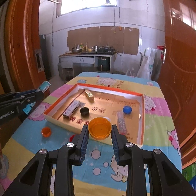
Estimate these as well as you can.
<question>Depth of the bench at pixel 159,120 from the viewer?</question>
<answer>0.26 m</answer>
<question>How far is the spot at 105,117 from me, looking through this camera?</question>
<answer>0.28 m</answer>
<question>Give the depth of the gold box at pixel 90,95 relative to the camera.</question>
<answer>0.36 m</answer>
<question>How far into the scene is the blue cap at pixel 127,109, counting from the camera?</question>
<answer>0.29 m</answer>
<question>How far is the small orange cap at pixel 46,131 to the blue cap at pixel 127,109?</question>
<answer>0.26 m</answer>
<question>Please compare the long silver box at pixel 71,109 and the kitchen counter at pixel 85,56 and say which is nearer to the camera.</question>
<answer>the long silver box</answer>
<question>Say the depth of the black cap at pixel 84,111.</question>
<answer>0.29 m</answer>
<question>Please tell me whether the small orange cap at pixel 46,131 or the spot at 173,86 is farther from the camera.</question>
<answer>the spot at 173,86</answer>
